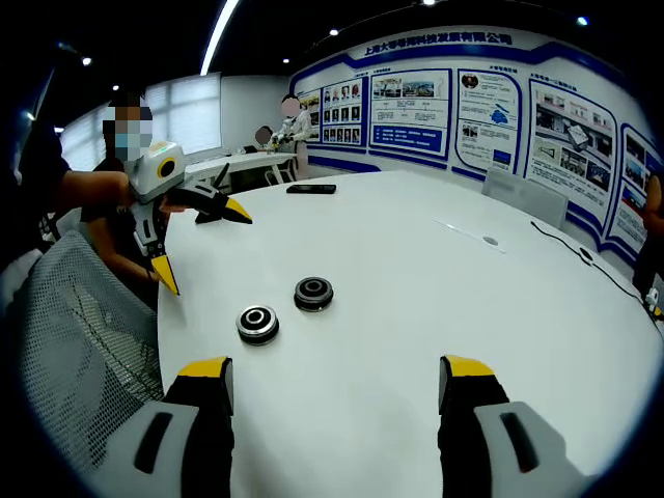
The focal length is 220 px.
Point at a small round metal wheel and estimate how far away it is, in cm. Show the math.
Location: (314, 293)
Edge pixels: (295, 294), (332, 294)
Apparent size = 332 - 295 = 37 px
Real size ≈ 4.1 cm
Depth = focal length × real size / apparent size = 220 × 4.1 / 37 = 24.4 cm
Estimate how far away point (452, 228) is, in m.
0.457
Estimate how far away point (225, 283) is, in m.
0.273
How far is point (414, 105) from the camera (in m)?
1.822
